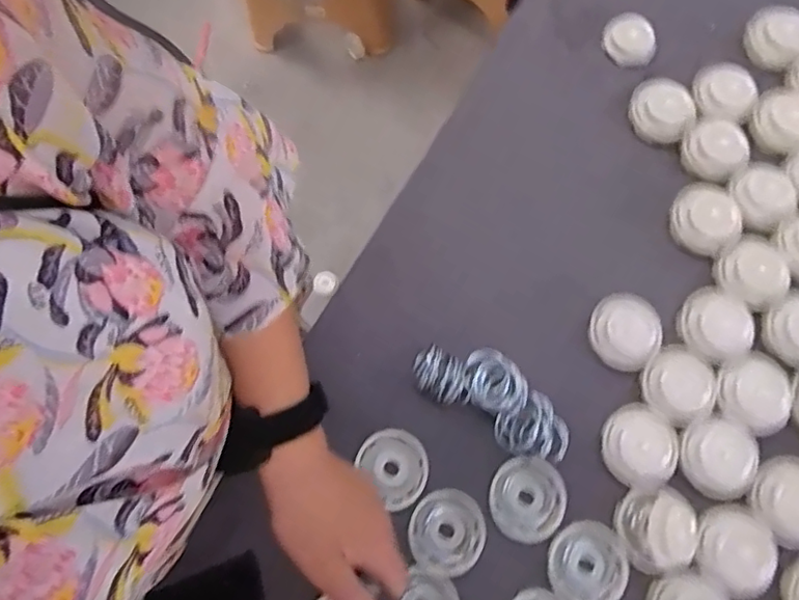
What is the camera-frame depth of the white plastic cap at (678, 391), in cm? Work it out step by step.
Edges: (648, 362), (712, 411)
Real size parallel to the image plane ≈ 6.9 cm
Apparent size = √((712 - 648)² + (411 - 362)²) = 81 px
Focal length ≈ 600 px
Distance from the camera = focal length × real size / apparent size = 600 × 6.9 / 81 = 51.1 cm
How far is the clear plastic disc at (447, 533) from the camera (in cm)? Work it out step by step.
Edges: (448, 488), (448, 577)
Real size parallel to the image plane ≈ 7.5 cm
Apparent size = 577 - 488 = 89 px
Distance from the camera = focal length × real size / apparent size = 600 × 7.5 / 89 = 50.6 cm
